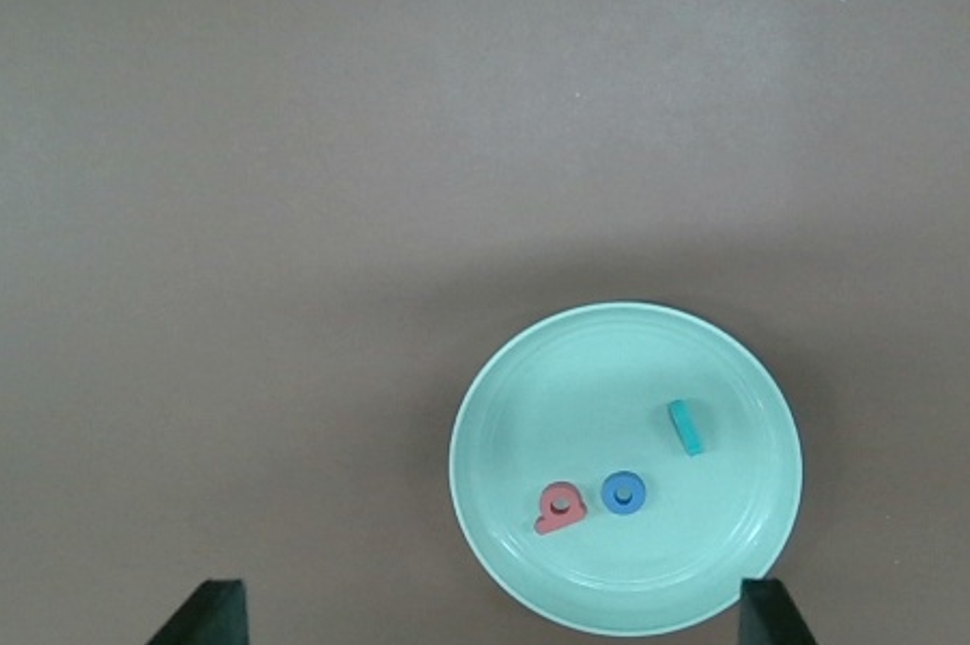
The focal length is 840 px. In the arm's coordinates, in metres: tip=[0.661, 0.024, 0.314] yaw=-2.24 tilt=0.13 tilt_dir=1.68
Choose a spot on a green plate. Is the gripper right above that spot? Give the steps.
Green plate: at (568, 403)
Where the gripper would land: (581, 290)
Gap right in the picture ≈ -0.008 m
Gap up in the picture ≈ -0.065 m
Picture right, in the arm's axes = (cos(yaw), sin(yaw)) = (cos(-2.24), sin(-2.24)) = (-0.620, -0.784)
Picture up, in the arm's axes = (-sin(yaw), cos(yaw)) = (0.784, -0.620)
Move = gap right × picture right + gap up × picture up = -0.008 × (-0.620, -0.784) + (-0.065) × (0.784, -0.620) = (-0.046, 0.047) m
New position = tip + move = (0.661, 0.024) + (-0.046, 0.047) = (0.615, 0.071) m
Distance to move = √((-0.046)² + 0.047²) = 0.066 m
Lined up (within 0.02 m)? 0.066 ≥ 0.02, so no
